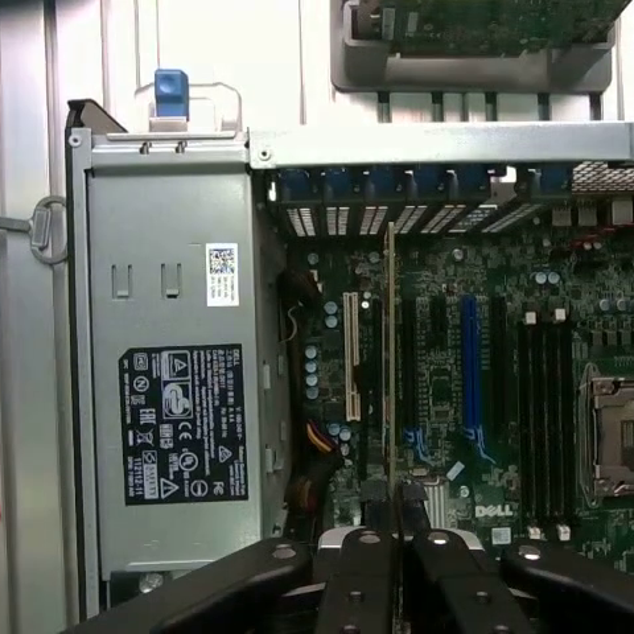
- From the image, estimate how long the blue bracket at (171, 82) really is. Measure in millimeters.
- 18 mm or so.
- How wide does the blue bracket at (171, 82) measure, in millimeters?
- Looks like 13 mm.
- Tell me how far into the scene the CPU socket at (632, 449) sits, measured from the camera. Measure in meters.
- Around 0.362 m.
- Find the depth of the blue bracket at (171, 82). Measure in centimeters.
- About 21.2 cm.
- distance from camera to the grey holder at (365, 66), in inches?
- It's 14.2 in away.
